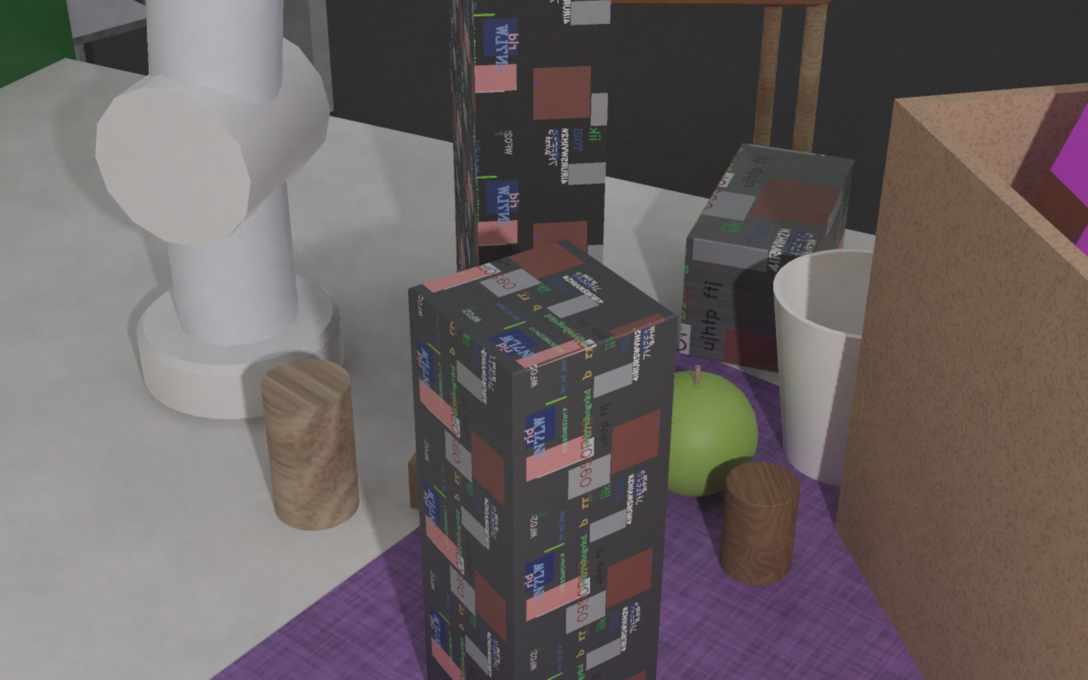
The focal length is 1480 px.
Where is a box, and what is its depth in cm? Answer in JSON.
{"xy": [753, 245], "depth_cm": 79.4}
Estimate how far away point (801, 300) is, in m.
0.750
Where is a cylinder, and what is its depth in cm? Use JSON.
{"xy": [759, 523], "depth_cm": 65.6}
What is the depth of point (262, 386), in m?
0.686
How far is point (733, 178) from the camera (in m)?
0.863
